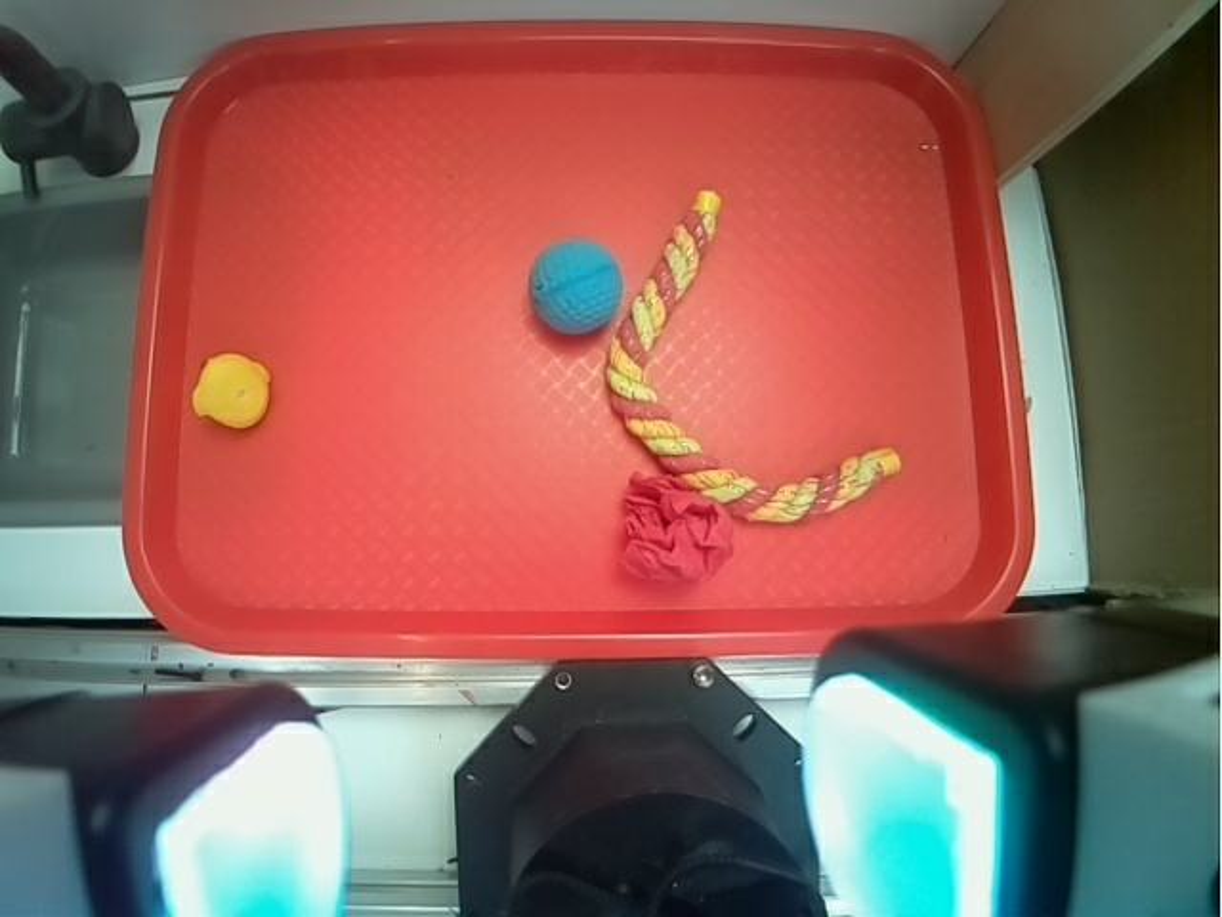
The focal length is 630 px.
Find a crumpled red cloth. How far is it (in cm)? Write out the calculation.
Position in the image: (673, 528)
Edge pixels: (623, 528), (732, 528)
Span in pixels = 732 - 623 = 109 px
Physical span ~ 4.4 cm
Depth = focal length * physical span / span in pixels = 630 * 4.4 / 109 = 25.4 cm
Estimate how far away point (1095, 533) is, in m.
0.29
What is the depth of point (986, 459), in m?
0.29
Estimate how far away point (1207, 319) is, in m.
0.23
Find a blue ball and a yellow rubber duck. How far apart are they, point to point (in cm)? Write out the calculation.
Blue ball: pixel (575, 287), depth ~ 25.7 cm
Yellow rubber duck: pixel (231, 392), depth ~ 26.8 cm
Offset across the image ~ 15.5 cm
Depth offset = 26.8 - 25.7 = 1.1 cm
Total distance = sqrt(offset across the image**2 + depth offset**2) = sqrt(15.5**2 + 1.1**2) = 15.5 cm
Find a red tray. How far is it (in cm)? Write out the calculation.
Position in the image: (384, 153)
Edge pixels: (138, 342), (1014, 342)
Span in pixels = 1014 - 138 = 876 px
Physical span ~ 39.8 cm
Depth = focal length * physical span / span in pixels = 630 * 39.8 / 876 = 28.6 cm
